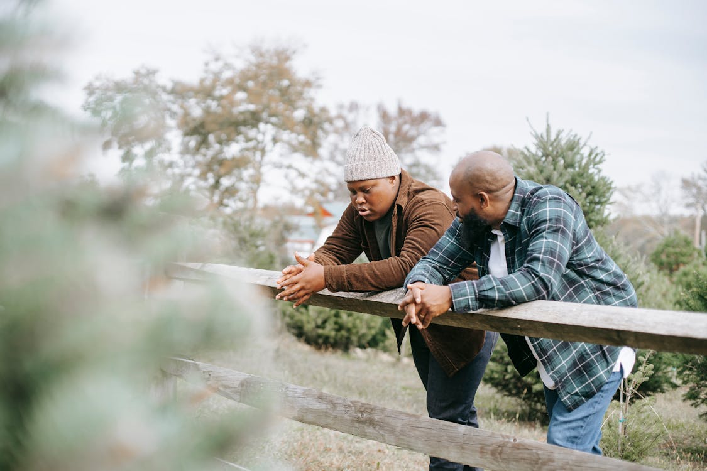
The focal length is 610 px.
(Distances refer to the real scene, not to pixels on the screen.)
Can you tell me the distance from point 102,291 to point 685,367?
18.3 feet

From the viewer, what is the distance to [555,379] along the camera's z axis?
2488 mm

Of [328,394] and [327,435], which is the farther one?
[327,435]

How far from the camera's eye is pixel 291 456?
13.7 ft

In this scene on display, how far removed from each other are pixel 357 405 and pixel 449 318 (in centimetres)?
64

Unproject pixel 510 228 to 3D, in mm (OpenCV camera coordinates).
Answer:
(662, -28, 2580)

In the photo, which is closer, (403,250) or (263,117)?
(403,250)

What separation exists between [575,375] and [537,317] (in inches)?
21.7

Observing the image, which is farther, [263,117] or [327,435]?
[263,117]

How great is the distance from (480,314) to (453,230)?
60 centimetres

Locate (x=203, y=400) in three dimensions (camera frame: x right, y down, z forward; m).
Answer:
(-0.18, 0.20, 0.73)

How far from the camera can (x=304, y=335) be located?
11078 mm

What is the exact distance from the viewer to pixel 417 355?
132 inches

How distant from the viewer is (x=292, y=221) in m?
23.8

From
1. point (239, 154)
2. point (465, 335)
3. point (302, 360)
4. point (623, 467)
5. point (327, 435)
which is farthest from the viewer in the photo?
point (239, 154)

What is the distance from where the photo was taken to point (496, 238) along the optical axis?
2721 millimetres

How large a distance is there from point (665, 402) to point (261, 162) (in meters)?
20.4

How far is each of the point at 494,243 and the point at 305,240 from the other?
31.8 m

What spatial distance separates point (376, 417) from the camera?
105 inches

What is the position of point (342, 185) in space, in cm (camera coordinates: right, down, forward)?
(-74, -328, 4022)

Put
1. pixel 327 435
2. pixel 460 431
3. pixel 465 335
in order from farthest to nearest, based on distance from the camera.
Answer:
1. pixel 327 435
2. pixel 465 335
3. pixel 460 431

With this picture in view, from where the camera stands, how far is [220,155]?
25.4 metres

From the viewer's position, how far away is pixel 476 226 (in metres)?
2.58
